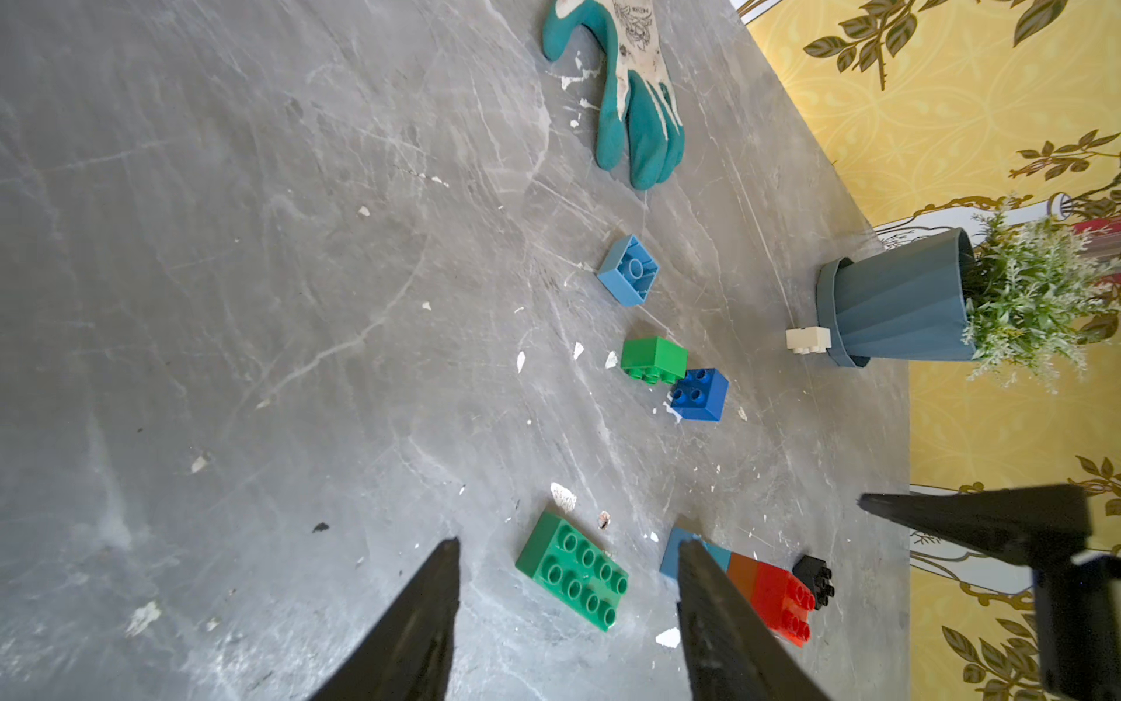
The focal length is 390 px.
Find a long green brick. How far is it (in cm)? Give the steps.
Pixel: (573, 570)
Opposite edges: (530, 536), (619, 602)
Apparent size = sqrt((619 - 530)**2 + (602 - 536)**2) = 111 px
Real size ~ 6.6 cm
Distance = focal length * real size / apparent size = 390 * 6.6 / 111 = 23.2 cm
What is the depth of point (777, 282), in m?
0.428
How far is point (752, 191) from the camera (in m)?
0.416
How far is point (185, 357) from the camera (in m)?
0.145
